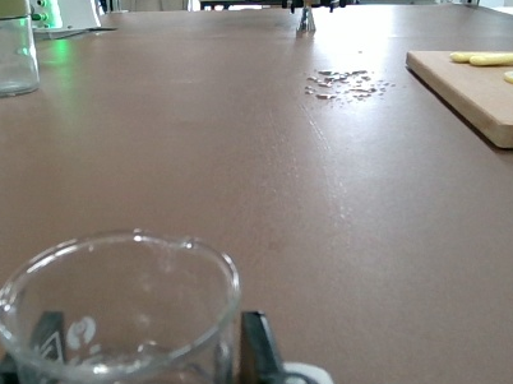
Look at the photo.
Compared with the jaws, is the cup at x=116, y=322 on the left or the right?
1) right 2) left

2) left

